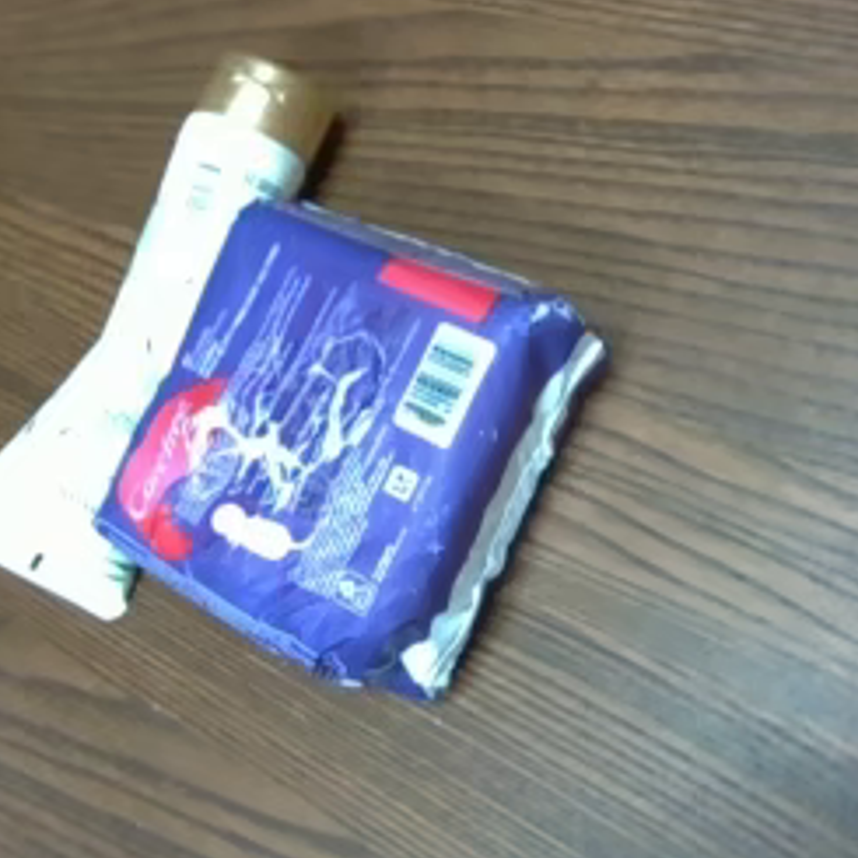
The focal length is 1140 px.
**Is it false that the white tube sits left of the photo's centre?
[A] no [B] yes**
A

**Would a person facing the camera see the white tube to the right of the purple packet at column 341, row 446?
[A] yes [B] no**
A

